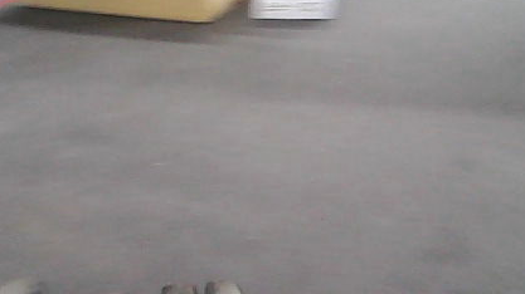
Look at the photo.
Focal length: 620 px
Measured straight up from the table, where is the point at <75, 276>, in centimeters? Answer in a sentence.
The point at <75, 276> is 0.0 cm above the table.

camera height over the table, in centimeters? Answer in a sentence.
The lens's height over the table is 35.5 cm.

